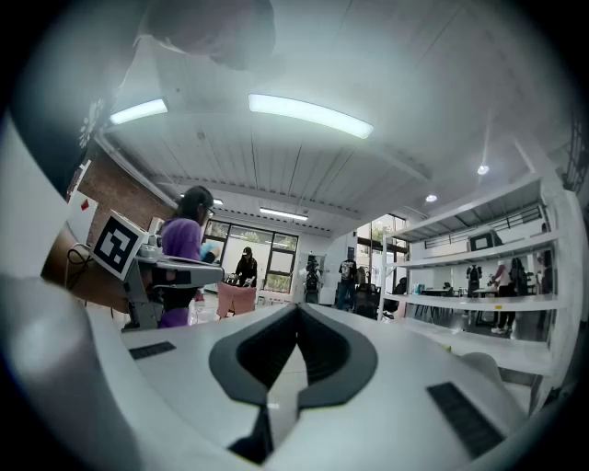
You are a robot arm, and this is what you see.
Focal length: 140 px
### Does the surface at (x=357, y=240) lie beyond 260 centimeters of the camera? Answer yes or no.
Yes

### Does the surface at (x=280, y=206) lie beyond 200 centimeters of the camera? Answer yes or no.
Yes

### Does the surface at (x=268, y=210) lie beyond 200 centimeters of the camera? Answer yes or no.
Yes

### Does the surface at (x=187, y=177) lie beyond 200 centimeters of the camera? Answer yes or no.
Yes

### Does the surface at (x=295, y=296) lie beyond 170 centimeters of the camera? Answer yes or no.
Yes

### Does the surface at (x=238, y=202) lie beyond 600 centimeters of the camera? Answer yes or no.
No

